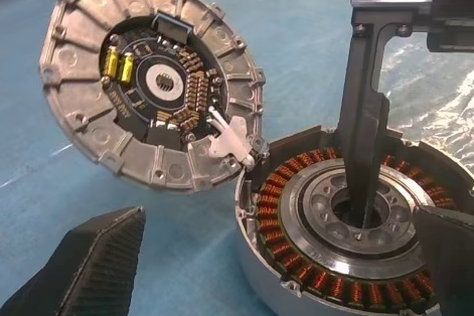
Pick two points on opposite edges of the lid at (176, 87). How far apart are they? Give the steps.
True span ≈ 8.7 cm
Opposite edges: (44, 43), (260, 115)
Span in the image = √((260 − 44)² + (115 − 43)²) = 228 px
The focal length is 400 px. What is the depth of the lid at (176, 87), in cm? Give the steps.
Depth = focal length × true span / span in the image = 400 × 8.7 / 228 = 15.3 cm
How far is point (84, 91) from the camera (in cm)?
13.9
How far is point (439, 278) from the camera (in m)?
0.09
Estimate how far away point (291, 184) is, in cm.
16.0
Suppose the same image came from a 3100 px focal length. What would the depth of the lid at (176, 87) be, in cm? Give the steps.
Depth = focal length × true span / span in the image = 3100 × 8.7 / 228 = 118.3 cm
